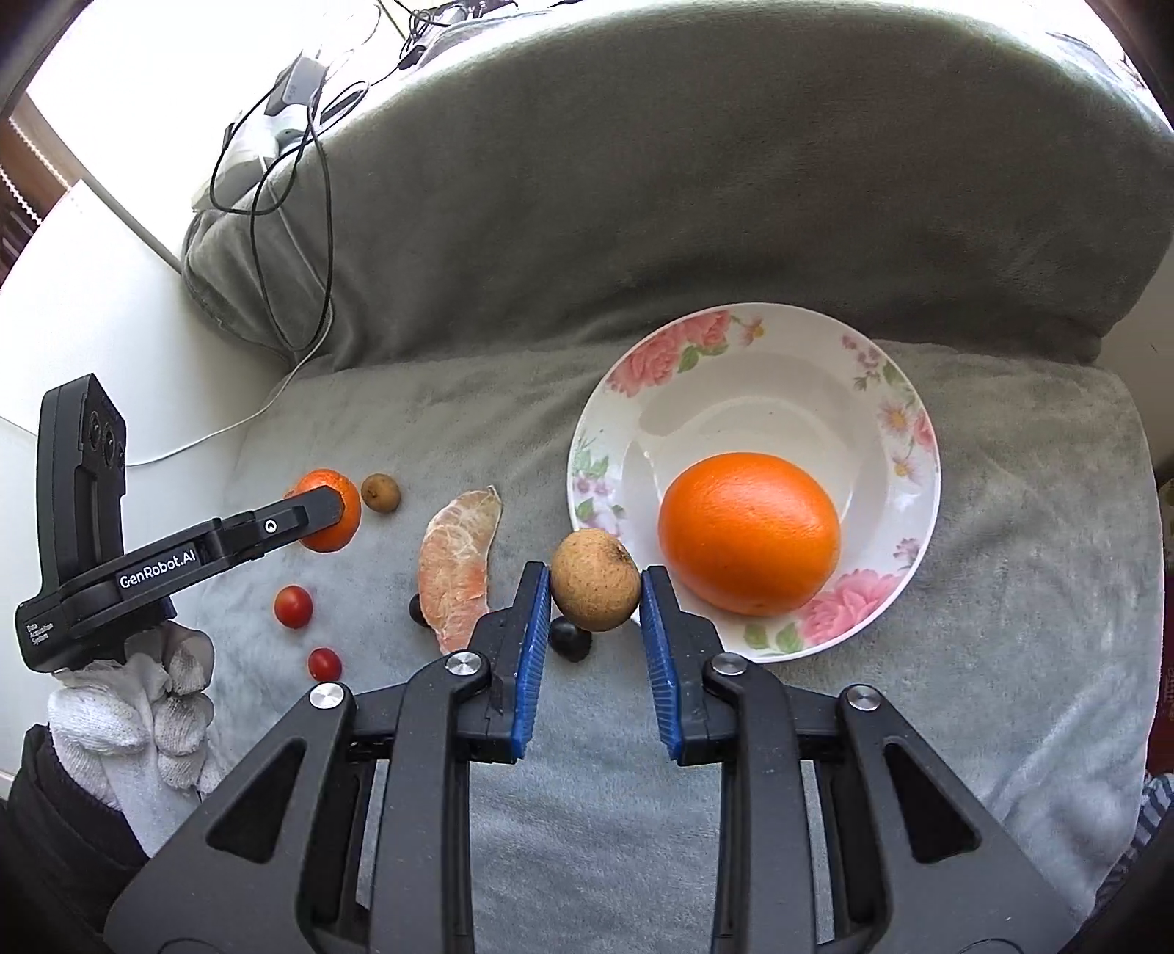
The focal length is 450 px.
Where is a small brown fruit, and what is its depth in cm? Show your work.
Position in the image: (593, 571)
Endpoints: (565, 538), (621, 622)
Size in the image = √((621 − 565)² + (622 − 538)²) = 101 px
Physical size ≈ 2.7 cm
Distance = focal length × physical size / size in the image = 450 × 2.7 / 101 = 12.0 cm
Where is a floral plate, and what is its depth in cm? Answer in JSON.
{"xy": [772, 379], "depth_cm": 22.8}
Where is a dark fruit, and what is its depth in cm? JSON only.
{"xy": [569, 641], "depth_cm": 20.2}
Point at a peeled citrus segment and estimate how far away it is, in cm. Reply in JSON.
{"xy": [454, 551], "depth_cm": 23.4}
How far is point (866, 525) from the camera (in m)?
0.179
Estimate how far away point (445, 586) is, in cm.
22.4
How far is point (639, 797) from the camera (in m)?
0.171
